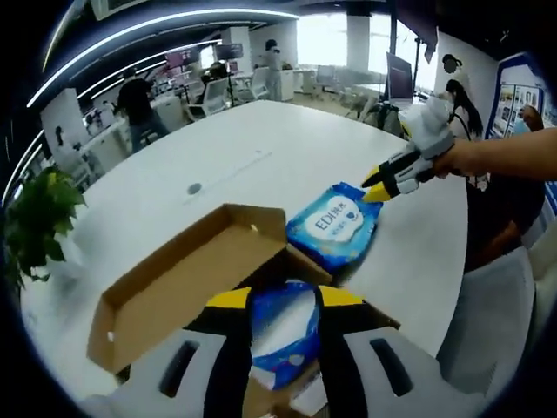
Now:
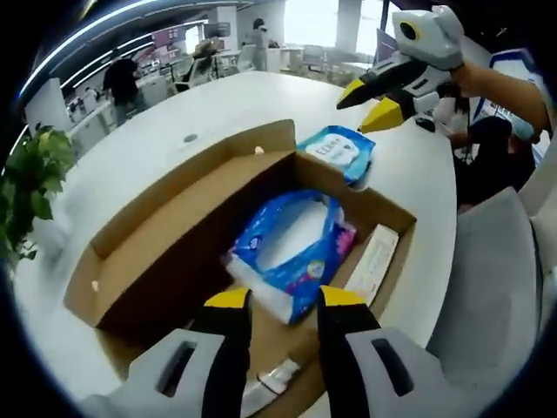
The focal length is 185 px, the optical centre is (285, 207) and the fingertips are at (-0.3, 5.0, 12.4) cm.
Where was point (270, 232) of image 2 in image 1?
[259, 324]
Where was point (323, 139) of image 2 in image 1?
[325, 206]
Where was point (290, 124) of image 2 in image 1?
[281, 213]
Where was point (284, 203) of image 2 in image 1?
[272, 300]
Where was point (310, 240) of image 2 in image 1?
[293, 337]
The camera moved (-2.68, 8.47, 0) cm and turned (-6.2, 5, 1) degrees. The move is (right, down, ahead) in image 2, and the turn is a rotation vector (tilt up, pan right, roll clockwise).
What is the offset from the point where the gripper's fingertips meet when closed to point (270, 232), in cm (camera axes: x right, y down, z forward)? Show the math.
In image 1: (259, 324)
Lens distortion: too large to triangulate
Depth by eye ≈ 18.1 cm
Right of the camera = (x − centre x) × depth ÷ focal length = (270 − 285) × 18.1 ÷ 185 = -1.5 cm
Down from the camera = (y − centre y) × depth ÷ focal length = (232 − 207) × 18.1 ÷ 185 = 2.4 cm
Offset = (right, down, depth) − fingertips = (-1.5, 2.4, 18.1) − (-0.3, 5.0, 12.4) = (-1.2, -2.6, 5.7) cm
Would closing now pinch that exact spot? no
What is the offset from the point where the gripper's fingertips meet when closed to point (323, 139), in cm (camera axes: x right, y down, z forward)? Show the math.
In image 1: (325, 206)
Lens distortion: too large to triangulate
Depth by eye ≈ 31.1 cm
Right of the camera ≈ 6.8 cm
Down from the camera ≈ -12.2 cm
Offset = (right, down, depth) − fingertips = (6.8, -12.2, 31.1) − (-0.3, 5.0, 12.4) = (7.1, -17.2, 18.7) cm
Would closing now pinch that exact spot? no
